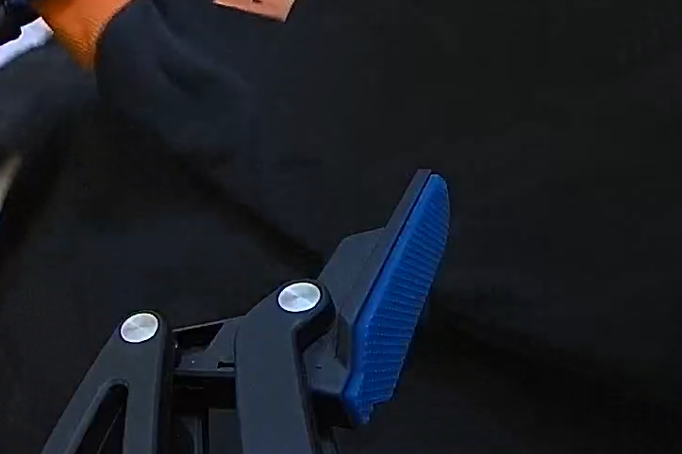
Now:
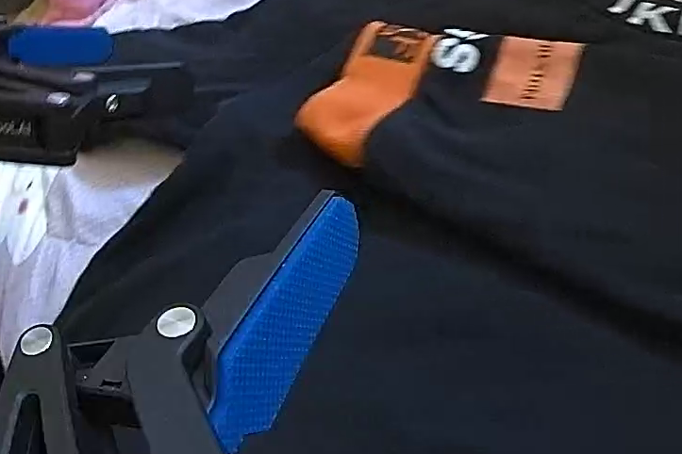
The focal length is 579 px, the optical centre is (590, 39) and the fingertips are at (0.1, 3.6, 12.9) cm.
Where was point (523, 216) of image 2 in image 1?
[226, 138]
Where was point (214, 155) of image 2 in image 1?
[43, 148]
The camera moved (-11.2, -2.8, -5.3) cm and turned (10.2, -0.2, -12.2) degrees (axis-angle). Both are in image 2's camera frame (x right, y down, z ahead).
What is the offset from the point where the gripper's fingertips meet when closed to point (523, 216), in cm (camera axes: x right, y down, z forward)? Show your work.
In image 1: (226, 138)
Lens distortion: too large to triangulate
Depth by eye ≈ 22.4 cm
Right of the camera ≈ -2.7 cm
Down from the camera ≈ 7.1 cm
From the fingertips = (right, down, depth) − fingertips = (-2.7, 7.1, 22.4) − (0.1, 3.6, 12.9) = (-2.8, 3.5, 9.5) cm
Would closing now pinch that exact spot? no
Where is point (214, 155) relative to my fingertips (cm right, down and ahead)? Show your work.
In image 1: (43, 148)
Lens distortion: too large to triangulate
Depth by eye ≈ 24.7 cm
Right of the camera ≈ -19.3 cm
Down from the camera ≈ 6.0 cm
From the fingertips = (right, down, depth) − fingertips = (-19.3, 6.0, 24.7) − (0.1, 3.6, 12.9) = (-19.4, 2.4, 11.8) cm
Would closing now pinch that exact spot? no
